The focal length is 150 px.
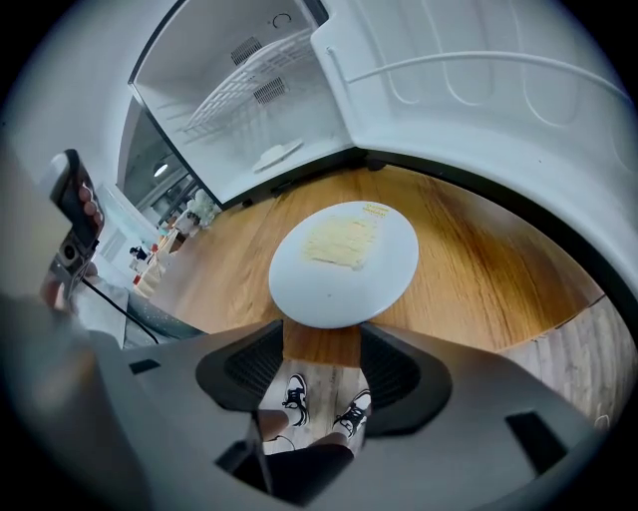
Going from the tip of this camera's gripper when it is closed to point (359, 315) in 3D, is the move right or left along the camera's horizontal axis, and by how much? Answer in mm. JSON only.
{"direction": "right", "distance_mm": 36}

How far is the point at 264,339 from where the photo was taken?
72 mm

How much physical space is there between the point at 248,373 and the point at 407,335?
8.5cm

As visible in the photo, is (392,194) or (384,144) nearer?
(384,144)

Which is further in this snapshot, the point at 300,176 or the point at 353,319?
the point at 300,176

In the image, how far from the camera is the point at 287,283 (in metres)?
0.15

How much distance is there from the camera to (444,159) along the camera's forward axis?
72 millimetres

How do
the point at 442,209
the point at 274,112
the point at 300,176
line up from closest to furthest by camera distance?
the point at 442,209 → the point at 300,176 → the point at 274,112

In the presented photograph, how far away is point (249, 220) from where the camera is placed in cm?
32.5

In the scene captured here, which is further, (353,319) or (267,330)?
(353,319)

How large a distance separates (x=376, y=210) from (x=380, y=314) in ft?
0.37

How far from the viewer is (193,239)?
480 mm

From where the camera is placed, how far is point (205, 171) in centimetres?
31.2

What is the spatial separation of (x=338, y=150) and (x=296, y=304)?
0.26 meters

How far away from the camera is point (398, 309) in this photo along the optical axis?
0.338 feet

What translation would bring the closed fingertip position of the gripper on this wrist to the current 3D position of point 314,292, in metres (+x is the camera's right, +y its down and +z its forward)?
(0.003, -0.014, 0.029)

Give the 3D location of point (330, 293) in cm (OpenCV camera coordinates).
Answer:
(1.1, 3.8, 12.9)

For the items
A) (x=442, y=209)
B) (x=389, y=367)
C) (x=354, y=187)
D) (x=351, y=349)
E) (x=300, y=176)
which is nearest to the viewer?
(x=389, y=367)

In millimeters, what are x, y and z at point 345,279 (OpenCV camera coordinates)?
(24, 26, 132)

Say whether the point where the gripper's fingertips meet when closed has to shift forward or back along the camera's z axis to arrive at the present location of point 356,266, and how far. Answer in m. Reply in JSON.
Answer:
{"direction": "forward", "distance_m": 0.028}

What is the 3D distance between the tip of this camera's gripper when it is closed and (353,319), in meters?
0.03

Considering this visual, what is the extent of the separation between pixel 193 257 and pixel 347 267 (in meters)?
0.43

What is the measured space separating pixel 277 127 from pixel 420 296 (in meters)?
0.53

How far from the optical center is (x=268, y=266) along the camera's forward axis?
19.5 centimetres

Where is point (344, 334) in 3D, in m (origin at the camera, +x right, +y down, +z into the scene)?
(0.020, 0.066, 0.108)

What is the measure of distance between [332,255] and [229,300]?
0.15 m

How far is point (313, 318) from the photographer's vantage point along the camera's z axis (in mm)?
114
